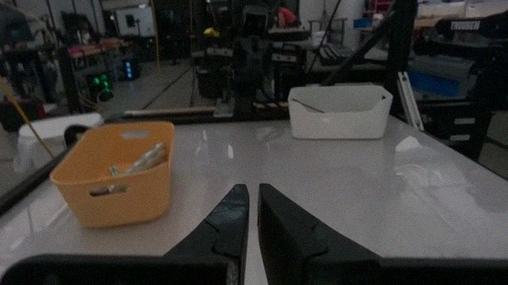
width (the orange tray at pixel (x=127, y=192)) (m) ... 0.144
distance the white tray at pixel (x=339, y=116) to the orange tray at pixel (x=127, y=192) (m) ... 0.412
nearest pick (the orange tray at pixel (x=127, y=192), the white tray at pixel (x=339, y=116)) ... orange tray
